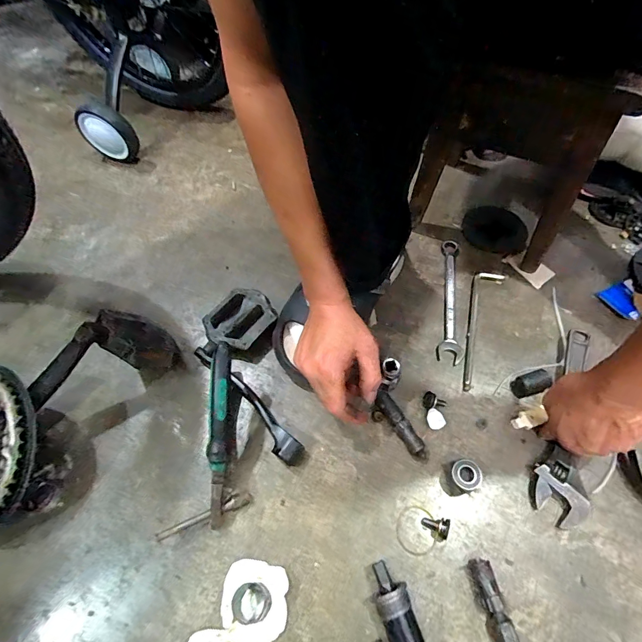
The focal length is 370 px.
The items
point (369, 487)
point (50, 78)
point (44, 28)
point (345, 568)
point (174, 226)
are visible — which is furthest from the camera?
point (44, 28)

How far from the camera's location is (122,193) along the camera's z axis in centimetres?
70.4

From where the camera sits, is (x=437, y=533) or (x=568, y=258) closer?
(x=437, y=533)

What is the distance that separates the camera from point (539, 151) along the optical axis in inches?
16.72

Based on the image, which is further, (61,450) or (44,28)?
(44,28)

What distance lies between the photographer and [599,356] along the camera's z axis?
0.499 meters

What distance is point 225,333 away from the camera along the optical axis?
0.506 metres

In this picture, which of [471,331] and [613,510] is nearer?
[613,510]

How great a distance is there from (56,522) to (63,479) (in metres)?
0.045

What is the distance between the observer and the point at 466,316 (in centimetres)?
53.2

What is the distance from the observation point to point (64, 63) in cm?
95.2

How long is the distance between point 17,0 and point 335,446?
150.9 cm

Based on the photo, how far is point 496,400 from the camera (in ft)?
1.542

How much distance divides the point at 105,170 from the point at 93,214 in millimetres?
133

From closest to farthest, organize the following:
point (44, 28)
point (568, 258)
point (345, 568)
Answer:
point (345, 568) < point (568, 258) < point (44, 28)

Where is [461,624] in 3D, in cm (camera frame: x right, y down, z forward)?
(13.7, 29.4, 35.9)

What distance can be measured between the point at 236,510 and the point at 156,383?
199 millimetres

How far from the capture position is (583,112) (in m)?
0.385

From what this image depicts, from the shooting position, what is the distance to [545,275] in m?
0.551

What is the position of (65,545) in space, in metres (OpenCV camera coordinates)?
(-0.273, 0.240, 0.410)

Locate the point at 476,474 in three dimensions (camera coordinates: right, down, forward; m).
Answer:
(0.169, 0.165, 0.397)

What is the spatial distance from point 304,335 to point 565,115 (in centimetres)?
38.0

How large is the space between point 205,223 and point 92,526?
1.523 ft
